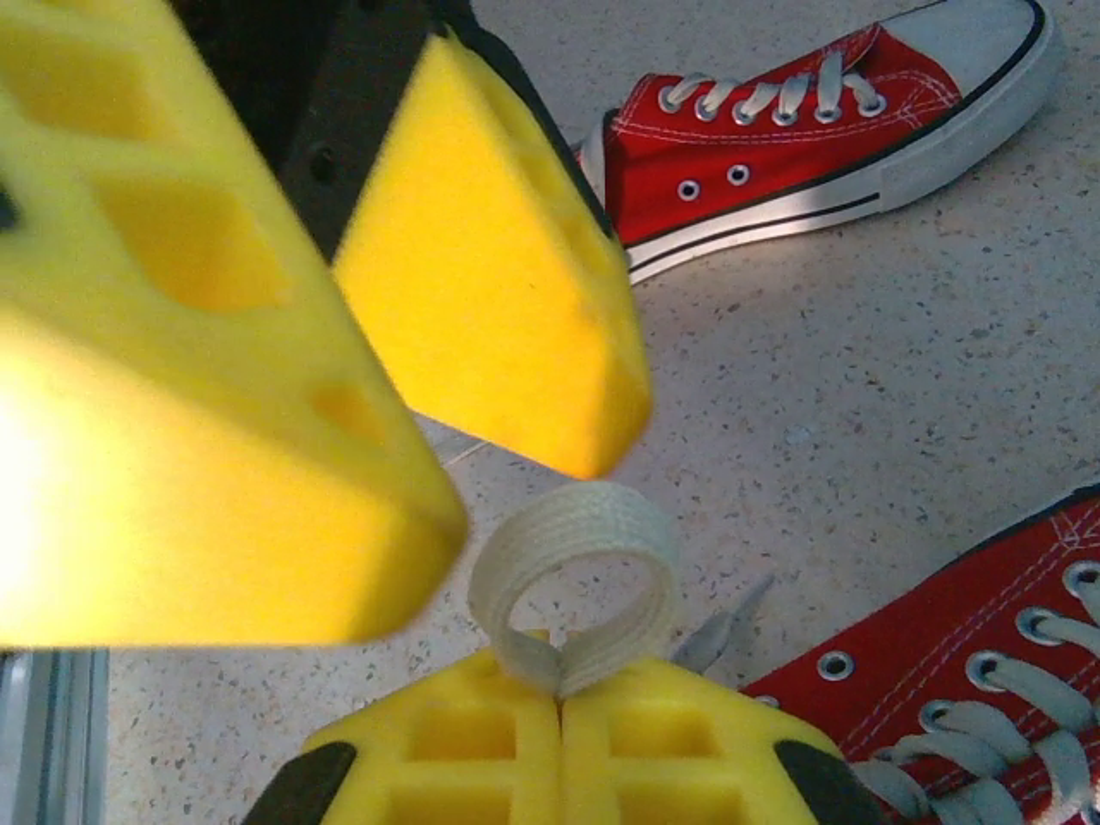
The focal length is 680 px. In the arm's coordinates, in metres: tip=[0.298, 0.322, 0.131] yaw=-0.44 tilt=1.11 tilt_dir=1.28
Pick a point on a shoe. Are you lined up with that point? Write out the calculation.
Shoe: pixel (708, 164)
Going straight down, the gripper lands at: (562, 669)
Error right in the image ≈ 0.040 m
Error up in the image ≈ 0.203 m
Image right, in the arm's axes = (cos(yaw), sin(yaw)) = (cos(-0.44), sin(-0.44)) = (0.905, -0.426)
Image up, in the arm's axes = (-sin(yaw), cos(yaw)) = (0.426, 0.905)
Move = error right × image right + error up × image up = 0.040 × (0.905, -0.426) + 0.203 × (0.426, 0.905) = (0.123, 0.167) m
Goal = tip + move = (0.298, 0.322) + (0.123, 0.167) = (0.421, 0.489) m
Length of the move = √(0.123² + 0.167²) = 0.207 m
Lined up (within 0.02 m)? 0.207 ≥ 0.02, so no
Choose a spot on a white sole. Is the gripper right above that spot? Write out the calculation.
White sole: pixel (925, 164)
Going straight down, the gripper lands at: (562, 669)
Error right in the image ≈ 0.117 m
Error up in the image ≈ 0.195 m
Image right, in the arm's axes = (cos(yaw), sin(yaw)) = (cos(-0.44), sin(-0.44)) = (0.905, -0.426)
Image up, in the arm's axes = (-sin(yaw), cos(yaw)) = (0.426, 0.905)
Move = error right × image right + error up × image up = 0.117 × (0.905, -0.426) + 0.195 × (0.426, 0.905) = (0.189, 0.127) m
Goal = tip + move = (0.298, 0.322) + (0.189, 0.127) = (0.487, 0.449) m
Length of the move = √(0.189² + 0.127²) = 0.228 m
Lined up (within 0.02 m)? 0.228 ≥ 0.02, so no
